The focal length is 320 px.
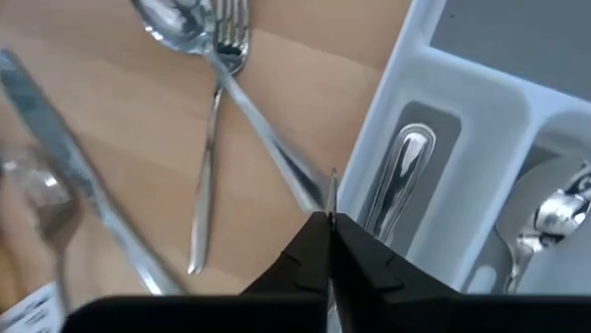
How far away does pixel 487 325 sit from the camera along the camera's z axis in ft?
0.114

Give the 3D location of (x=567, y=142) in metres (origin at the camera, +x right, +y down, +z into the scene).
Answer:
(0.115, -0.010, 0.133)

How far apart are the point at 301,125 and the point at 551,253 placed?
14.1 centimetres

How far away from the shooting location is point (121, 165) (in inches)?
7.88

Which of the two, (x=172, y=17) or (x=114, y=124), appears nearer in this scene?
(x=172, y=17)

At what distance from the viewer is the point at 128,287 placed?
0.678 feet

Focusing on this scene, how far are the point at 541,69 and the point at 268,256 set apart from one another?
6.92 inches

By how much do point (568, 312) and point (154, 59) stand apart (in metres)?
0.209

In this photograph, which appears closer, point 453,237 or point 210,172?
point 453,237

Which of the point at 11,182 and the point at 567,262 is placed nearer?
the point at 567,262

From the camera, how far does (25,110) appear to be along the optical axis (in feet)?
0.671

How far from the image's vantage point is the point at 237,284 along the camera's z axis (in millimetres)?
196

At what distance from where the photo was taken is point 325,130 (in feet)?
0.593

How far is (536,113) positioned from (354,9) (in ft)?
0.334

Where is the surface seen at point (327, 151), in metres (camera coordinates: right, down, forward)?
(0.018, -0.009, 0.182)

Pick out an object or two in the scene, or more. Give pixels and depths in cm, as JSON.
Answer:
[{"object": "utensil handle", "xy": [399, 176], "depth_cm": 17.0}, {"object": "spoon", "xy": [557, 211], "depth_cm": 14.1}]

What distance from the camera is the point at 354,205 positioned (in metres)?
0.171

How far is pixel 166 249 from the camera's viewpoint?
0.201 metres
